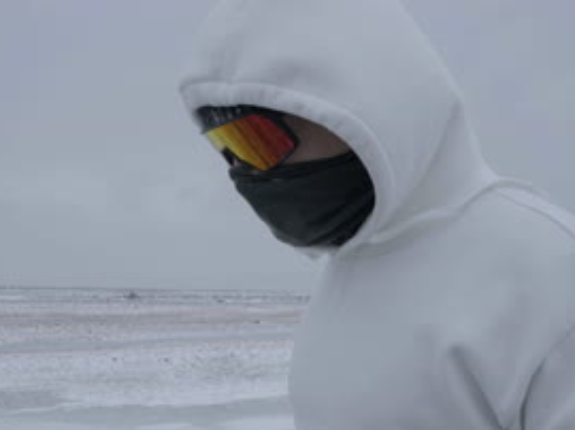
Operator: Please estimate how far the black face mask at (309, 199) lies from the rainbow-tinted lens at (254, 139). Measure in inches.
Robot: About 3.4 inches.
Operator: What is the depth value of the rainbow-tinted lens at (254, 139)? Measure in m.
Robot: It's 0.962 meters away.
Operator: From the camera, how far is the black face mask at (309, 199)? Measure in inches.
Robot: Estimated at 38.2 inches.
